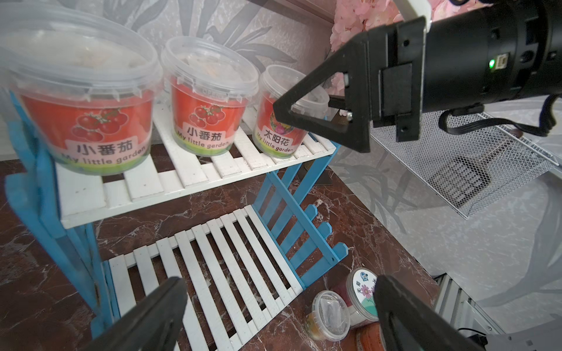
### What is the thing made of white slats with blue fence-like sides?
A two-tier shelf

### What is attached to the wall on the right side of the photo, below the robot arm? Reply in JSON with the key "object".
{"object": "wire mesh basket or rack"}

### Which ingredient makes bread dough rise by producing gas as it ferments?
Yeast

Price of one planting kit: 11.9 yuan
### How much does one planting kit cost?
11.9 yuan

### How far does the sunflower label at (x=274, y=141) lie from the point of view of this shot? (Unit: m) Round it.
0.20 m

### Find the real distance, not the image one, between the sunflower label at (x=274, y=141) and the spot at pixel (x=443, y=174). (Unit: m) Round it.
0.53 m

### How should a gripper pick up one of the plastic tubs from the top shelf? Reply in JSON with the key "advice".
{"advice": "Grip the sides gently so the thin plastic is not crushed, keep it upright, and lift it straight up clear of its neighbours."}

